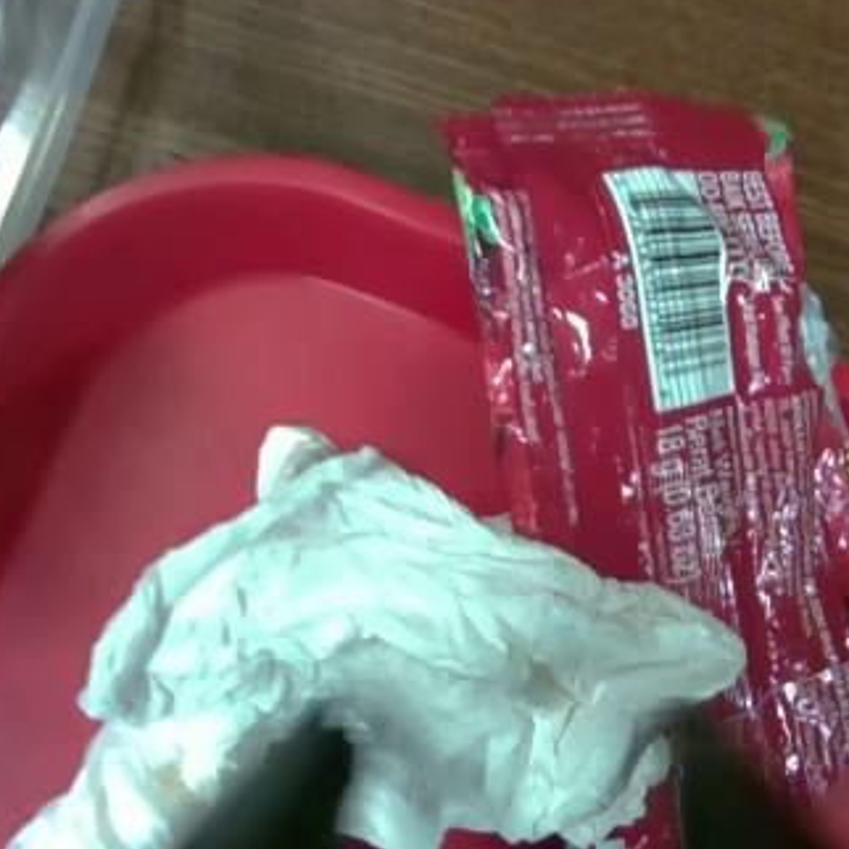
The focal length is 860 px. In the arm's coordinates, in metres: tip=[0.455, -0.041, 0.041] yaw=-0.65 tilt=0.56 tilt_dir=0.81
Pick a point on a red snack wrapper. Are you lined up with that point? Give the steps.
Red snack wrapper: pixel (673, 439)
Spot straight below the gripper: (506, 737)
Error right in the picture ≈ 0.024 m
Error up in the picture ≈ 0.037 m
Picture right, in the arm's axes = (cos(yaw), sin(yaw)) = (cos(-0.65), sin(-0.65)) = (0.796, -0.605)
Picture up, in the arm's axes = (-sin(yaw), cos(yaw)) = (0.605, 0.796)
Move = error right × picture right + error up × picture up = 0.024 × (0.796, -0.605) + 0.037 × (0.605, 0.796) = (0.041, 0.015) m
Target = tip + move = (0.455, -0.041) + (0.041, 0.015) = (0.496, -0.026) m
Distance to move = √(0.041² + 0.015²) = 0.044 m
Lined up (within 0.02 m)? 0.044 ≥ 0.02, so no
